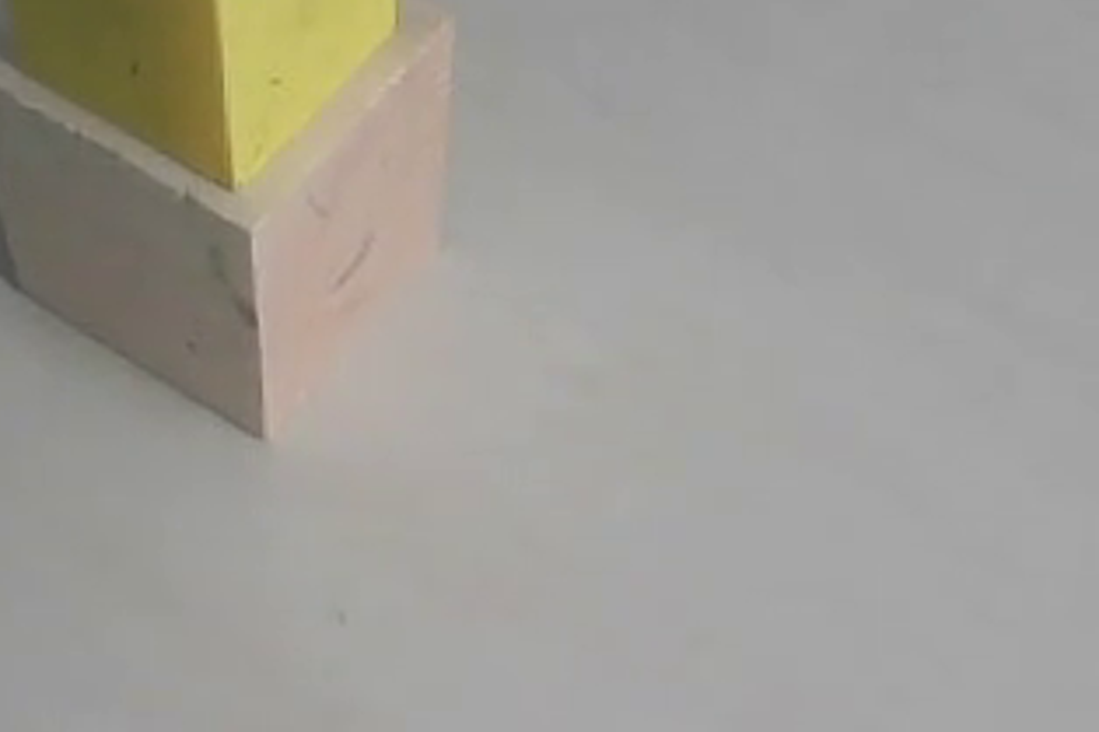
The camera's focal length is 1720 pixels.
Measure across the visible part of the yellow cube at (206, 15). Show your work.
Real size ≈ 8.2 cm
Edges: (12, 15), (397, 15)
Size in the image = 397 - 12 = 385 px
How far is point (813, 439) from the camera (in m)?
0.444
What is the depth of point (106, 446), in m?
0.430
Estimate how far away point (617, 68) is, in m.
0.500
